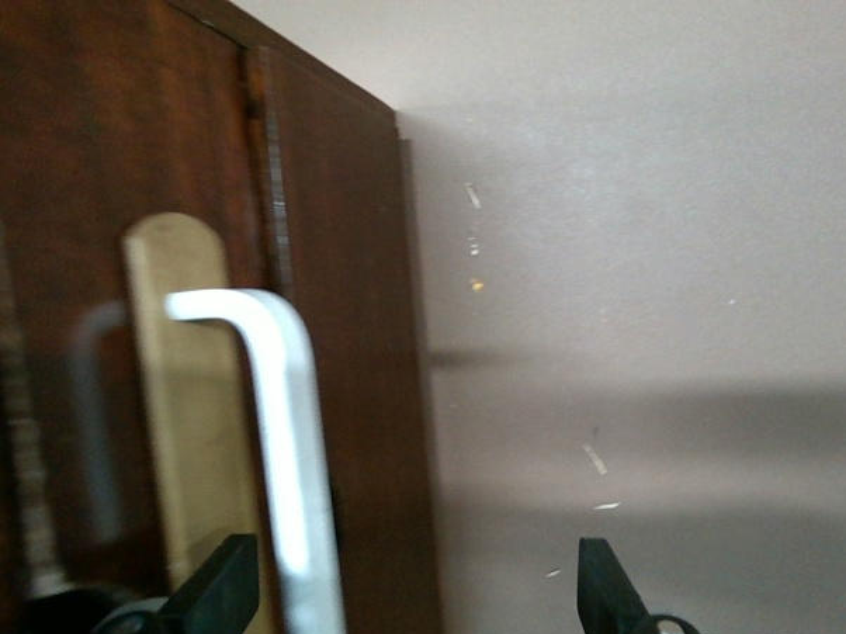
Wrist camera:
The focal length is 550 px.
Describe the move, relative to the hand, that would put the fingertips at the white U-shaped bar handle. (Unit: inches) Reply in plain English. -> Go 1 inch left, 3 inches up and 1 inch back.
